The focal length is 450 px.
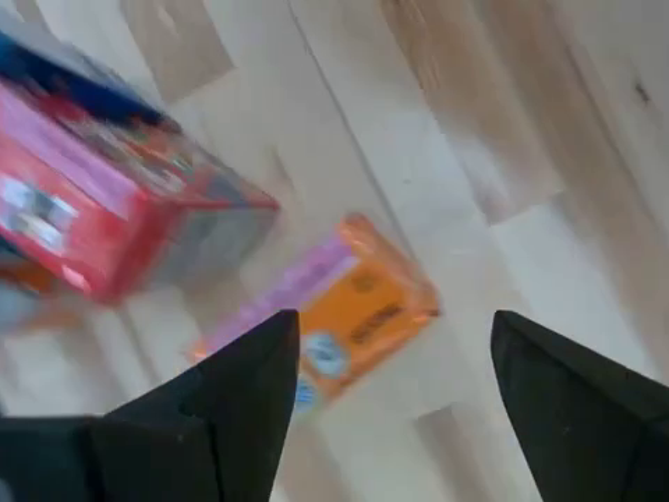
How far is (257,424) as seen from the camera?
2.91 inches

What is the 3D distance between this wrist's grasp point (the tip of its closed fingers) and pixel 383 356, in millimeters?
25

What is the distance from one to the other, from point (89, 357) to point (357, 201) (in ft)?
0.623

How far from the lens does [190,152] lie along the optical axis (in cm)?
23.2

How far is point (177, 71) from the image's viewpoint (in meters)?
0.261

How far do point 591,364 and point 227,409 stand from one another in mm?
59

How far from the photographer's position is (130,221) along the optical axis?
0.469 ft

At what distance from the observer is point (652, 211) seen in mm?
224

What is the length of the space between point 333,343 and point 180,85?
0.200 meters

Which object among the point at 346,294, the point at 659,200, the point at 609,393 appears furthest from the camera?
the point at 659,200

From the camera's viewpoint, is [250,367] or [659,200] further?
[659,200]

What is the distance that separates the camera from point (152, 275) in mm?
165

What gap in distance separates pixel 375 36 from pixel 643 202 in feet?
0.547

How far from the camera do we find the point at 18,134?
0.481 feet

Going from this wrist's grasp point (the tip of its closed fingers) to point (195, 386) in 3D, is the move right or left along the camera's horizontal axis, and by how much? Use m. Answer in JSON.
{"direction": "left", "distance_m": 0.036}

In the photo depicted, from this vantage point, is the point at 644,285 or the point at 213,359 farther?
the point at 644,285

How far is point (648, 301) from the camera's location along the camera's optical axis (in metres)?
0.226

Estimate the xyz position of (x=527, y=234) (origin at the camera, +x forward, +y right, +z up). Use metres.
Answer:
(0.235, 0.103, 0.009)

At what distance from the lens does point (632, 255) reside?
22.7 cm

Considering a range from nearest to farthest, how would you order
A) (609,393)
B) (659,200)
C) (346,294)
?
1. (609,393)
2. (346,294)
3. (659,200)

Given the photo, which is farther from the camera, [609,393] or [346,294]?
[346,294]

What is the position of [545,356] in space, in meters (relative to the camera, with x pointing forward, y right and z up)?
(0.079, 0.038, -0.019)

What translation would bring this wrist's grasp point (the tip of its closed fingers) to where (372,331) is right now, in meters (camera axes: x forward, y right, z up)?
(0.021, -0.004, -0.004)

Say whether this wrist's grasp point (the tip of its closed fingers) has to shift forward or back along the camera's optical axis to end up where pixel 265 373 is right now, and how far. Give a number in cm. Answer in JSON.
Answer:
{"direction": "back", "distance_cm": 3.2}

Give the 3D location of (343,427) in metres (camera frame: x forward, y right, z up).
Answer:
(0.254, 0.005, -0.100)

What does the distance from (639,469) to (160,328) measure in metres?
0.259
